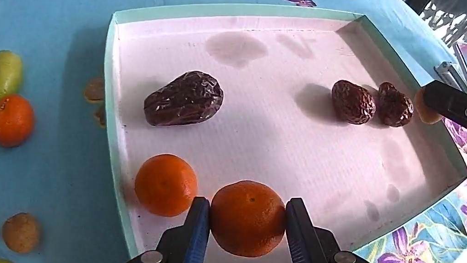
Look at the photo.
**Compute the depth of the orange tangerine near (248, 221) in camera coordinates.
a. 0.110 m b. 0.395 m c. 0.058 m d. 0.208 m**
a. 0.110 m

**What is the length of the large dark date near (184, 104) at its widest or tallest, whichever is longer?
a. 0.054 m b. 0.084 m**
a. 0.054 m

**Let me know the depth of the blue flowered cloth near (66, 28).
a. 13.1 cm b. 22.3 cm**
b. 22.3 cm

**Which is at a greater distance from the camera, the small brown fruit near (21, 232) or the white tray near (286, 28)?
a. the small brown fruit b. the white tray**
b. the white tray

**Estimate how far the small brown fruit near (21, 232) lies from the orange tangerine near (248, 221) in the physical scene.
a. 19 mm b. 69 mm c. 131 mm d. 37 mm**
c. 131 mm

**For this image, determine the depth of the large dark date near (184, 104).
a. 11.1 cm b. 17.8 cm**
b. 17.8 cm

